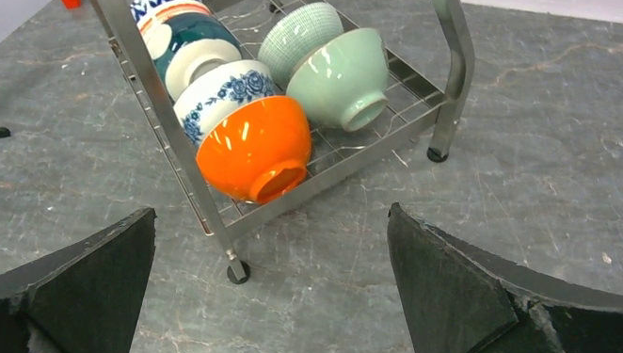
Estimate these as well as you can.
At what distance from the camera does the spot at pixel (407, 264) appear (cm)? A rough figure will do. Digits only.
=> 13
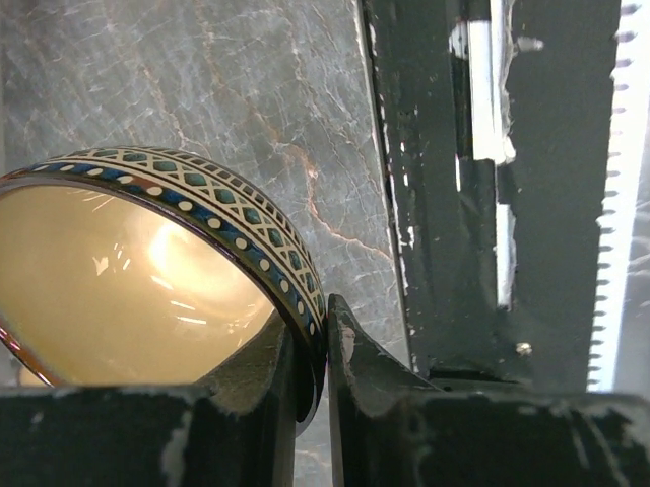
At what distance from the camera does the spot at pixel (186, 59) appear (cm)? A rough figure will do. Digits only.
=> 27
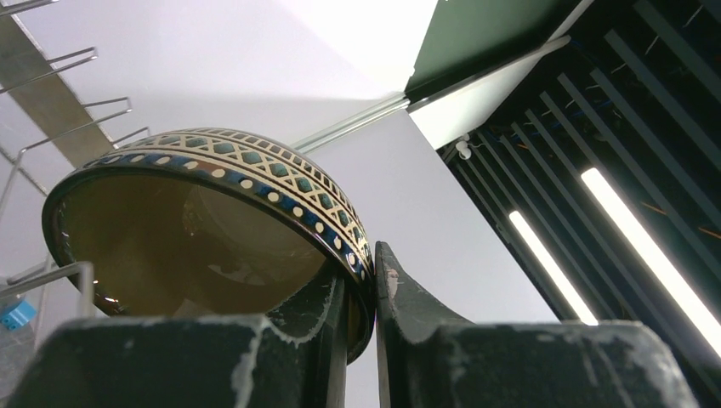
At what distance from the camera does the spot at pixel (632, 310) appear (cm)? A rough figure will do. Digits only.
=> 225
